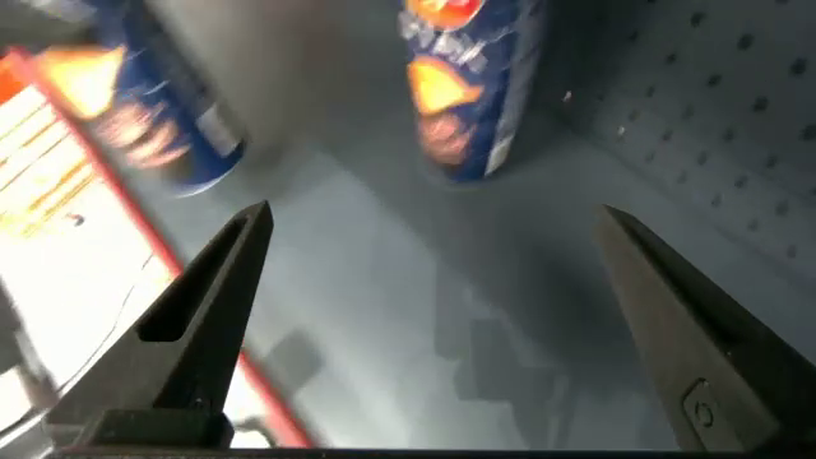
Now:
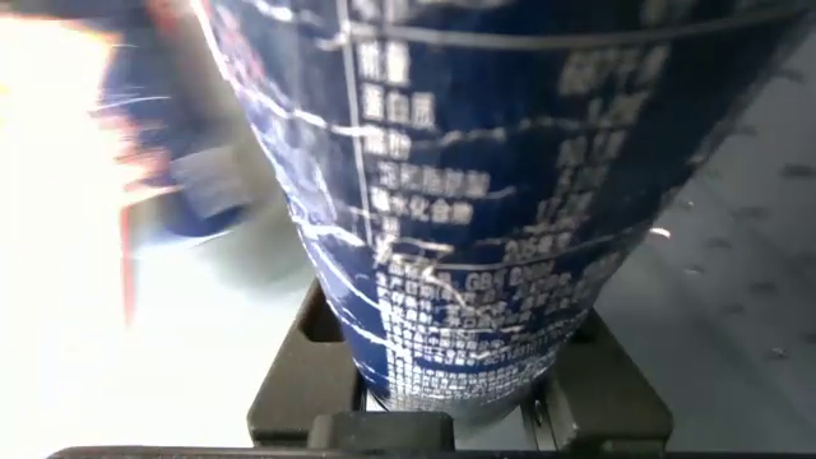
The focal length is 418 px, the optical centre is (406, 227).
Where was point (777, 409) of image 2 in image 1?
[599, 149]
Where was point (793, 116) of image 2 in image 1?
out of view
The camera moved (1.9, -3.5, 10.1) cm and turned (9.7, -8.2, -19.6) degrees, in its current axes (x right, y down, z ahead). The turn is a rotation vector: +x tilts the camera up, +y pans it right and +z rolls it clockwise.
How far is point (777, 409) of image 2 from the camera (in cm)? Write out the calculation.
Match in image 1: (599, 149)
Lens distortion: small
With the camera's turn undone = (599, 149) rotated by (-9.7, 8.2, 19.6) degrees = (680, 301)
Parallax in y = 301 − 409 = -108 px
Pixels from centre = 301 − 227 = 74 px
Depth = (focal length × move down − pixels from centre × move ahead) ÷ parallax = (418 × (-3.5) − 74 × 10.1) ÷ (-108) = (-1463 − 747.4) ÷ (-108) = -2210.4 ÷ (-108) = 20.5 cm
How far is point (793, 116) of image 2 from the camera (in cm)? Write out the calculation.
Match in image 1: out of view, so can't triangulate
Depth by eye ≈ 15.8 cm
